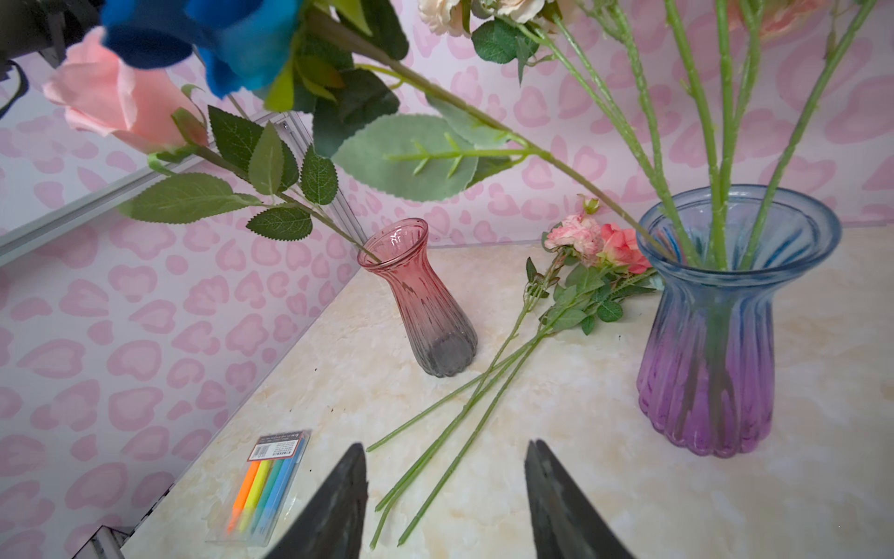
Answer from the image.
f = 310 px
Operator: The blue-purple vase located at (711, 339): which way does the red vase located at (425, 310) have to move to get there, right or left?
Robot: right
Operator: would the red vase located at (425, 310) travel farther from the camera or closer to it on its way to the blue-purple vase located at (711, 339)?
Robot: closer
